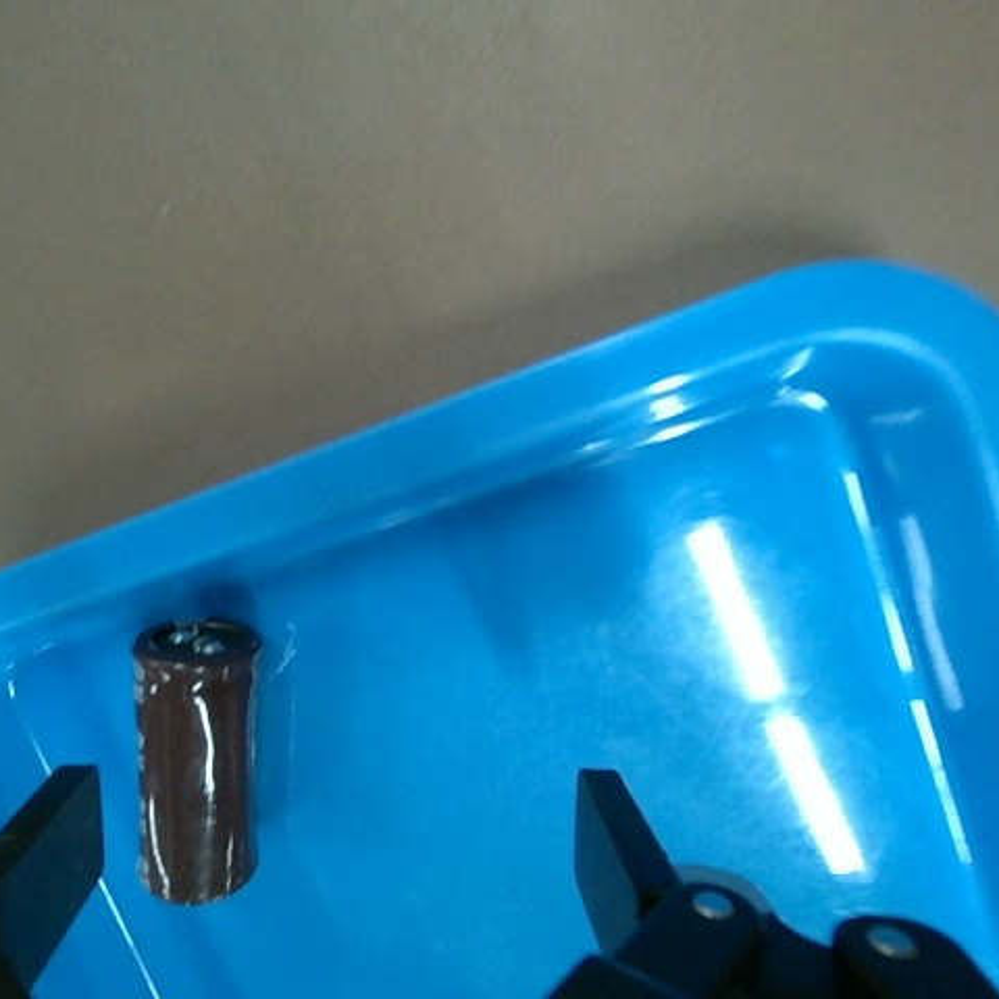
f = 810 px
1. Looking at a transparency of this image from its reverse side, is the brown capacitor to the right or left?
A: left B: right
B
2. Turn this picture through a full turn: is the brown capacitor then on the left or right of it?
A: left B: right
A
